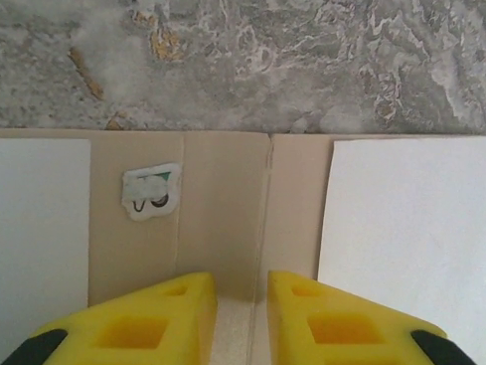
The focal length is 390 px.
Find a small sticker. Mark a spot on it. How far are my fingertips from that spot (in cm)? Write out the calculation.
Where the fingertips would meet: pixel (237, 292), depth: about 9.3 cm
Small sticker: pixel (148, 192), depth: about 8.3 cm
Forward = object depth - fingertip depth = 8.3 - 9.3 = -1.0 cm
Right of the fingertips: about -1.9 cm
Down from the fingertips: about -2.5 cm
Distance = sqrt(forward^2 + right^2 + down^2) = sqrt((-1.0)^2 + (-1.9)^2 + (-2.5)^2) = 3.3 cm
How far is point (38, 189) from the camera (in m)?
0.07
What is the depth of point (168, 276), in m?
0.09
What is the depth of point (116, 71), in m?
0.07
